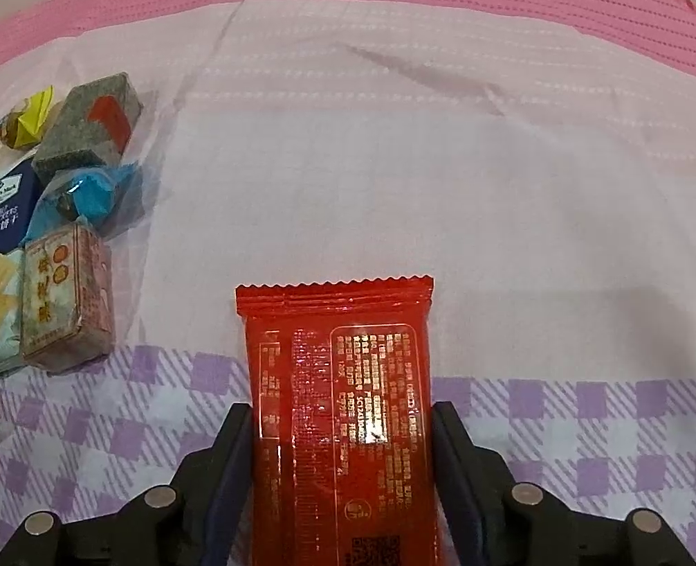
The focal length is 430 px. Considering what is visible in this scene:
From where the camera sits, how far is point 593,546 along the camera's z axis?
0.061m

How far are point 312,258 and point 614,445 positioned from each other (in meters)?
0.122

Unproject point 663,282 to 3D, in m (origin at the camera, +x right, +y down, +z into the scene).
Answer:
(0.126, -0.002, 0.137)

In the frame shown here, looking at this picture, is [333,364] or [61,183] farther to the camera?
[61,183]

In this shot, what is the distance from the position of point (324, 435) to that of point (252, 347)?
0.033m

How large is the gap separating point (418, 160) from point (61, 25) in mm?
360

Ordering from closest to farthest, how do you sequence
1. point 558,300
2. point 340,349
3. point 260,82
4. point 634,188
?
point 340,349
point 558,300
point 634,188
point 260,82

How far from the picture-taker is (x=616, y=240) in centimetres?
14.7

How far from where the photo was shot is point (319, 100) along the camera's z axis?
0.608 feet

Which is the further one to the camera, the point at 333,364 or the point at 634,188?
the point at 634,188

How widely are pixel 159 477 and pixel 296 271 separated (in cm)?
8.2

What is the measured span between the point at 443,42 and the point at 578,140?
9.3 cm

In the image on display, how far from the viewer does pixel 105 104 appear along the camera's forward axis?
0.162m

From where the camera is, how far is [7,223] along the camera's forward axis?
5.76 inches

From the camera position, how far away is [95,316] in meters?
0.125

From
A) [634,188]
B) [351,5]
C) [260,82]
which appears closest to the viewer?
[634,188]

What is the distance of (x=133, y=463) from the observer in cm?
11.6

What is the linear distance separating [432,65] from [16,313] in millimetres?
219

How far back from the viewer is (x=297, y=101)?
185 mm

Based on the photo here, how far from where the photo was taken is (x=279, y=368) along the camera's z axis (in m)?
0.115

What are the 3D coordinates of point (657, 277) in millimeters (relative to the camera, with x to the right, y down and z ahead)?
(123, -4, 138)

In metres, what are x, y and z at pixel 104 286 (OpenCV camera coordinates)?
(-0.089, 0.000, 0.139)
